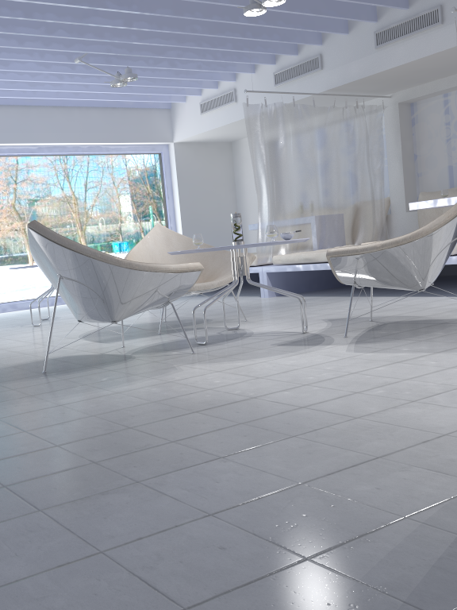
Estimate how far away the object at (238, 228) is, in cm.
414.1
